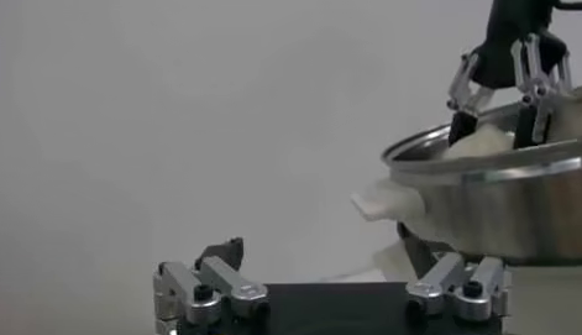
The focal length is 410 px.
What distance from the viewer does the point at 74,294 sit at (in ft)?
2.307

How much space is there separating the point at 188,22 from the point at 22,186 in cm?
37.9

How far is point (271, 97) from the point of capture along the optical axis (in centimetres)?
65.7

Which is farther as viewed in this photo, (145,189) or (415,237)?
(145,189)

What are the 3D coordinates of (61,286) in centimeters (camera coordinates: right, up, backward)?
(-38.7, -19.9, -70.1)

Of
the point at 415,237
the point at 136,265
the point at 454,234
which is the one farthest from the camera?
the point at 136,265

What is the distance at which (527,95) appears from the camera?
0.969 ft

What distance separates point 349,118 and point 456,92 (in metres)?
0.290

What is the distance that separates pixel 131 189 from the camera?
26.62 inches

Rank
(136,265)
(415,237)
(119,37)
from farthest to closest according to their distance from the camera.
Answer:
(136,265), (119,37), (415,237)

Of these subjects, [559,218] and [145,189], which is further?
[145,189]

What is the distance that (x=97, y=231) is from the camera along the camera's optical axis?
68.7cm

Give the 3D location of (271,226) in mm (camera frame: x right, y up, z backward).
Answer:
(-32, -99, -690)

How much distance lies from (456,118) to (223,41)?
40.2cm

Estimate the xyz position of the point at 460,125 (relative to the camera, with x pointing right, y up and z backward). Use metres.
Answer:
(0.162, 0.040, -0.381)

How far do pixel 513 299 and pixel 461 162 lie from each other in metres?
0.097

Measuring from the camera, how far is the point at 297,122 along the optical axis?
664 millimetres

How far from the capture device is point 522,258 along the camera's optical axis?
24.8 centimetres

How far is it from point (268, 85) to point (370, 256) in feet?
1.098

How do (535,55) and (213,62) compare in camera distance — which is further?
(213,62)

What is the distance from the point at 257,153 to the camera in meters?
0.671

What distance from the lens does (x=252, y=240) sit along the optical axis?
2.273 feet

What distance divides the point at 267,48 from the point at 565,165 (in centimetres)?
50.2
